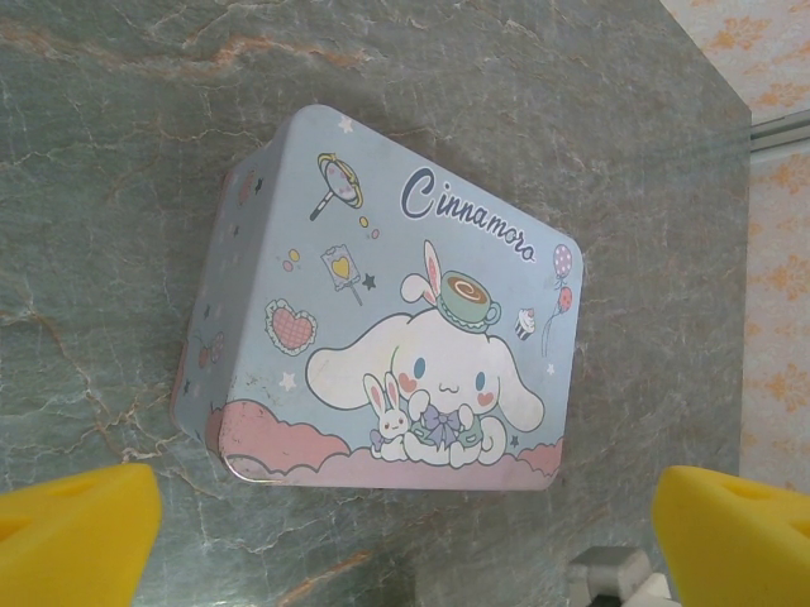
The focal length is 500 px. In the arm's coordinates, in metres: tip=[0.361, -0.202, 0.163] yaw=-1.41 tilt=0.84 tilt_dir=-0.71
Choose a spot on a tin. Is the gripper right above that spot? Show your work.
Tin: pixel (394, 330)
Going straight down, the gripper lands at: (246, 430)
Offset right in the image: about 0.056 m
Offset up in the image: about 0.029 m
Image right, in the arm's axes = (cos(yaw), sin(yaw)) = (cos(-1.41), sin(-1.41)) = (0.160, -0.987)
Image up, in the arm's axes = (-sin(yaw), cos(yaw)) = (0.987, 0.160)
Move = offset right * image right + offset up * image up = 0.056 * (0.160, -0.987) + 0.029 * (0.987, 0.160) = (0.038, -0.051) m
New position = tip + move = (0.361, -0.202) + (0.038, -0.051) = (0.399, -0.253) m
Length of the move = sqrt(0.038^2 + (-0.051)^2) = 0.064 m
Lined up (within 0.02 m)? 0.064 >= 0.02, so no
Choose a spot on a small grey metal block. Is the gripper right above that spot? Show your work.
Small grey metal block: pixel (613, 570)
Going straight down, the gripper lands at: (246, 430)
Offset right in the image: about 0.125 m
Offset up in the image: about -0.064 m
Image right, in the arm's axes = (cos(yaw), sin(yaw)) = (cos(-1.41), sin(-1.41)) = (0.160, -0.987)
Image up, in the arm's axes = (-sin(yaw), cos(yaw)) = (0.987, 0.160)
Move = offset right * image right + offset up * image up = 0.125 * (0.160, -0.987) + (-0.064) * (0.987, 0.160) = (-0.043, -0.134) m
New position = tip + move = (0.361, -0.202) + (-0.043, -0.134) = (0.318, -0.336) m
Length of the move = sqrt((-0.043)^2 + (-0.134)^2) = 0.141 m
Lined up (within 0.02 m)? 0.141 >= 0.02, so no
